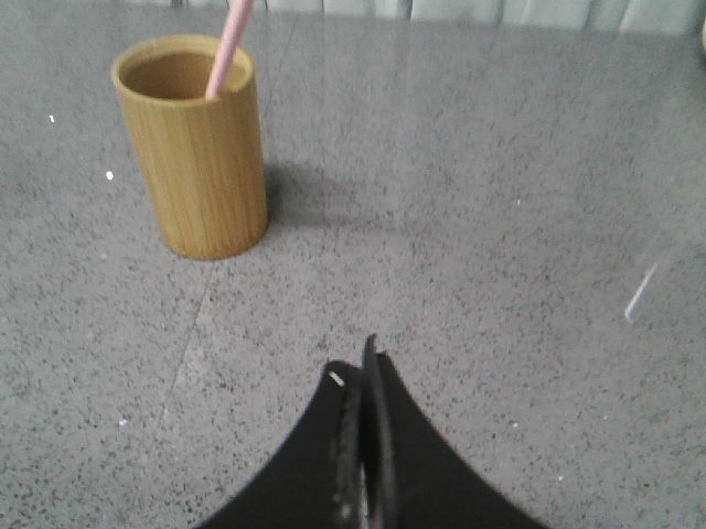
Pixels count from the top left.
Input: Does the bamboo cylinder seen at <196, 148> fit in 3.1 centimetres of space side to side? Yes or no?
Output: no
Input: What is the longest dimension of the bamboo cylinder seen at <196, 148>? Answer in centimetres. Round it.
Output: about 15 centimetres
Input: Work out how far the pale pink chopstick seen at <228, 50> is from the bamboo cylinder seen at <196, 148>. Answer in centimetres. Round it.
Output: about 6 centimetres
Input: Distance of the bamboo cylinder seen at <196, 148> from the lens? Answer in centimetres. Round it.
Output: about 32 centimetres
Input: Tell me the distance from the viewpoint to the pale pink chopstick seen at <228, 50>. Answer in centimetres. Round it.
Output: about 28 centimetres
